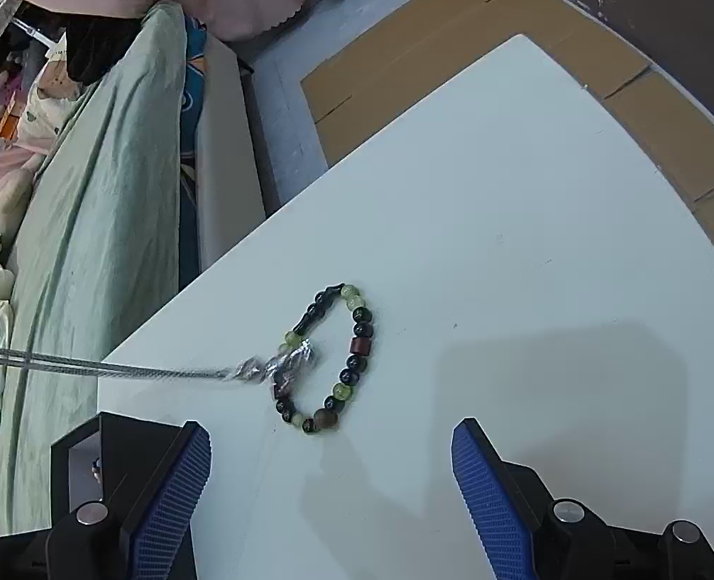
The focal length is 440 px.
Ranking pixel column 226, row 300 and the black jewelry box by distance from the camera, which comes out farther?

pixel column 226, row 300

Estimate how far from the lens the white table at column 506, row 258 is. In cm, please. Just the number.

17.1

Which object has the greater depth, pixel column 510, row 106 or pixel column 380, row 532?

pixel column 510, row 106

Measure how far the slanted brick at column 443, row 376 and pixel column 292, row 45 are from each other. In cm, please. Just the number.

Can't see any slanted brick

